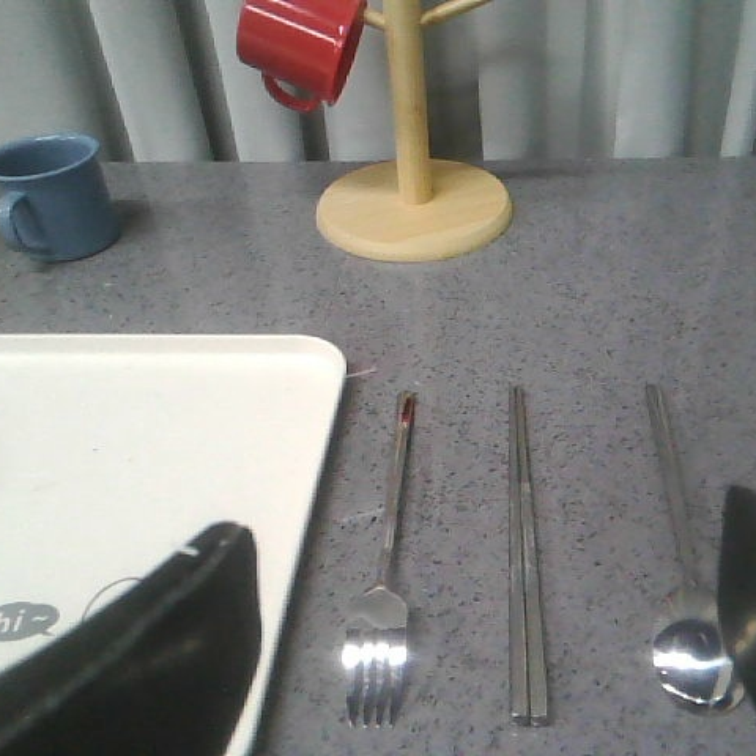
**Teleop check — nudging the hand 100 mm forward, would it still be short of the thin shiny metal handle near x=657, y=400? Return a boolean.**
true

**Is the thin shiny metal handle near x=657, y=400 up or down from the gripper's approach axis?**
down

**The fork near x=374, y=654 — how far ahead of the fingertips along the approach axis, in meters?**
about 0.143 m

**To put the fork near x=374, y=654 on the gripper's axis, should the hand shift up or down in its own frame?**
down

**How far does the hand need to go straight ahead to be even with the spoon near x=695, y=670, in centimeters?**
about 14.2 cm

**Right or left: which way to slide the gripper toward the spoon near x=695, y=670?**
right

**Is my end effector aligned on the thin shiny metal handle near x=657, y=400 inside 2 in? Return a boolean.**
false

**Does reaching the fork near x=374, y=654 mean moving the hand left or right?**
left

